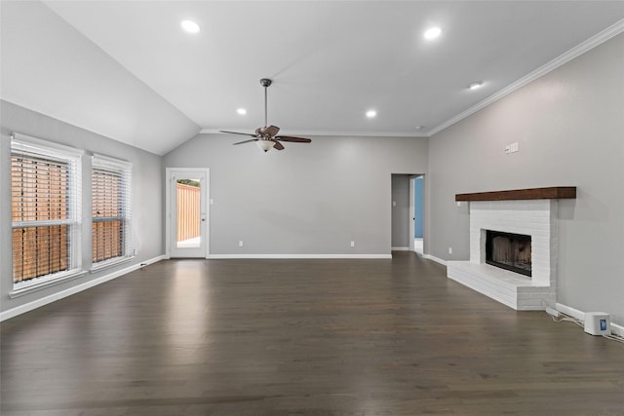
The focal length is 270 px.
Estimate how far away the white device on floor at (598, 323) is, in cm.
254.1
